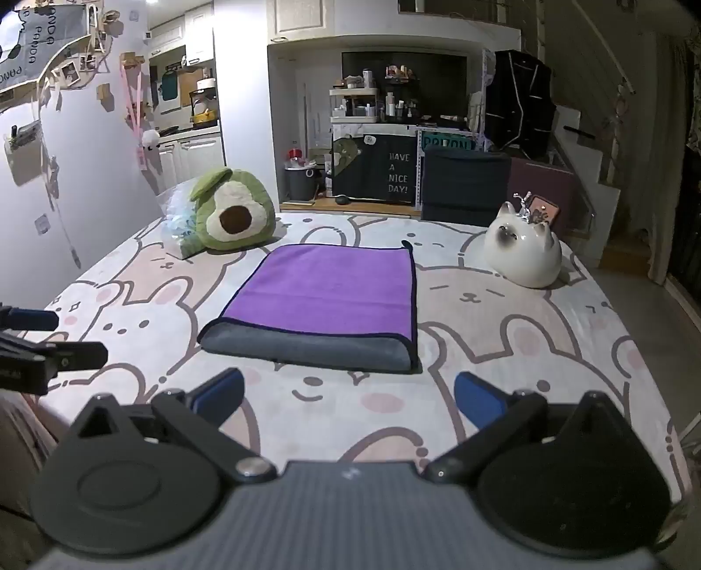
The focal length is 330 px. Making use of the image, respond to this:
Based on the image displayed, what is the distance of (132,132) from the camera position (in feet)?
3.167

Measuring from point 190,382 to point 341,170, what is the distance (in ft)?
7.084

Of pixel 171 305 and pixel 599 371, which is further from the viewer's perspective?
pixel 171 305

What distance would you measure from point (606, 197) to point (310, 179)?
2269 millimetres

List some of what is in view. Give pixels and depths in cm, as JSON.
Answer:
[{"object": "cat figurine", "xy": [524, 250], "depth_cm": 51.3}]

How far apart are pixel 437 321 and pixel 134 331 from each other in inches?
19.30

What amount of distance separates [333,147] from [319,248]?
1.807 metres

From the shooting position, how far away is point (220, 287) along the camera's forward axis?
1.832 feet

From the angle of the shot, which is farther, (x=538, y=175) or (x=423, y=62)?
(x=423, y=62)

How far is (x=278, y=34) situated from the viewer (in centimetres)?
161.2

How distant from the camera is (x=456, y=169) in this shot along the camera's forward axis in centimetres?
122.1

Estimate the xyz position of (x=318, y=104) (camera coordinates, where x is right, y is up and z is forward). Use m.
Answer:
(-0.262, 1.568, 2.311)

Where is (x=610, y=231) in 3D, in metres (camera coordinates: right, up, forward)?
(2.155, 0.550, 2.019)

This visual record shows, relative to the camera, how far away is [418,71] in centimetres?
198.3

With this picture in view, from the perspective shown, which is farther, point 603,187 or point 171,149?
point 171,149

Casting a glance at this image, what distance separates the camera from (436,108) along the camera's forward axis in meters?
2.115

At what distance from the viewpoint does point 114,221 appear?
0.994 m

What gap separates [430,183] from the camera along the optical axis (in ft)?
4.182
